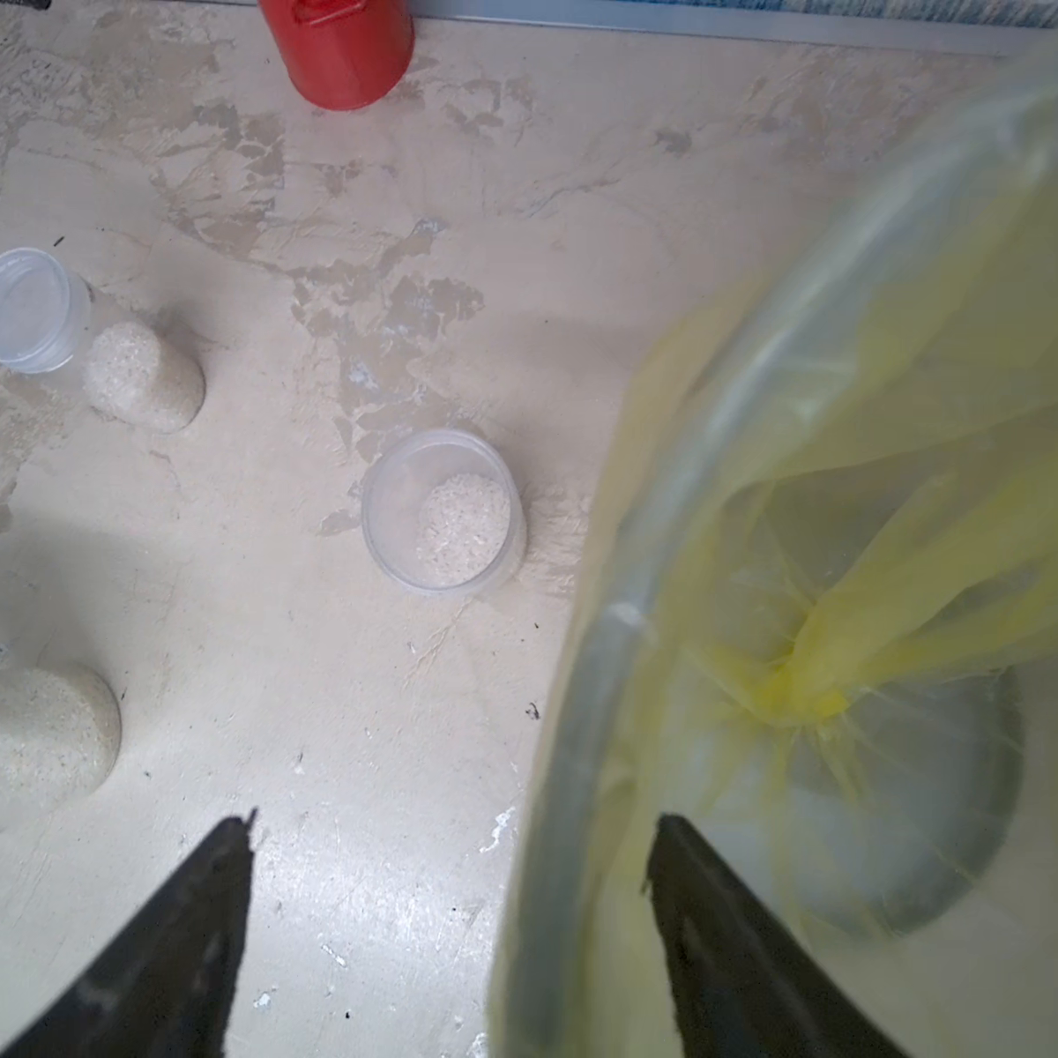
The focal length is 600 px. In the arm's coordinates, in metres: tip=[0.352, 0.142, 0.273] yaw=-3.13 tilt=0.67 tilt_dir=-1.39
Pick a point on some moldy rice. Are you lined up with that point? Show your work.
Moldy rice: at (462, 530)
Where the gripper would land, going straight down: (515, 710)
Offset right in the picture ~ -0.016 m
Offset up in the picture ~ 0.076 m
Picture right, in the arm's axes = (cos(yaw), sin(yaw)) = (cos(-3.13), sin(-3.13)) = (-1.000, -0.012)
Picture up, in the arm's axes = (-sin(yaw), cos(yaw)) = (0.012, -1.000)
Move = offset right * picture right + offset up * picture up = -0.016 * (-1.000, -0.012) + 0.076 * (0.012, -1.000) = (0.017, -0.076) m
Target = tip + move = (0.352, 0.142) + (0.017, -0.076) = (0.369, 0.066) m
Distance to move = sqrt(0.017**2 + (-0.076)**2) = 0.078 m
Lined up (within 0.02 m)? 0.078 >= 0.02, so no
